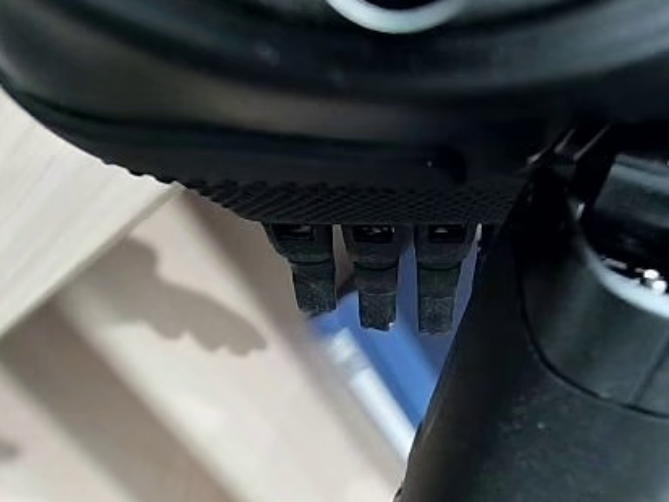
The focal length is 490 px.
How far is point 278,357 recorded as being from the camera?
0.351 metres

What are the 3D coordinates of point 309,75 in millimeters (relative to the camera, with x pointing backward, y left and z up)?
(-51, 2, 17)

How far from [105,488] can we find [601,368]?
654 millimetres

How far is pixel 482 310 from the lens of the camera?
0.197ft

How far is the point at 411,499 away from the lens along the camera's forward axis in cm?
7.2

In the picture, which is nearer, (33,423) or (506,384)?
(506,384)

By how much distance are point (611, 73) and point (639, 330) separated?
0.025 meters

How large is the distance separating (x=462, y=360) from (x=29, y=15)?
0.192ft

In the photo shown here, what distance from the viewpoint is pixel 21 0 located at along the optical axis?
5.3 centimetres

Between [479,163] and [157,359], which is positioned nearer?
[479,163]

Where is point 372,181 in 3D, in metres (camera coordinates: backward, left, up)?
(-0.065, -0.005, 0.009)

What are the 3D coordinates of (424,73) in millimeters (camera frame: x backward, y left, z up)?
(-49, -9, 17)

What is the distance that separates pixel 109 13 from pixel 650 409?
0.219 ft

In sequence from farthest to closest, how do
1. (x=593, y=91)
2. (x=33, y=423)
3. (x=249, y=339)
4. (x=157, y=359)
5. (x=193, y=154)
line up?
(x=33, y=423) > (x=249, y=339) > (x=157, y=359) > (x=193, y=154) > (x=593, y=91)

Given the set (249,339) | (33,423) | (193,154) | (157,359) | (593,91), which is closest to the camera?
(593,91)

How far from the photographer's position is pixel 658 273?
0.053 metres

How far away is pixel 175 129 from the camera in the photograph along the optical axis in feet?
0.207

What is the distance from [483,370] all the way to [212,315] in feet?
0.946

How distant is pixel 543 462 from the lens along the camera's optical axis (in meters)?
0.055

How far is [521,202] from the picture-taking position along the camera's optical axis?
59 mm

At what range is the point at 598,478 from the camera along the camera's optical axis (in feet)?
0.175

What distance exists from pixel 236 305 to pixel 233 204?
0.261m

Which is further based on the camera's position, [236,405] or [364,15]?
[236,405]
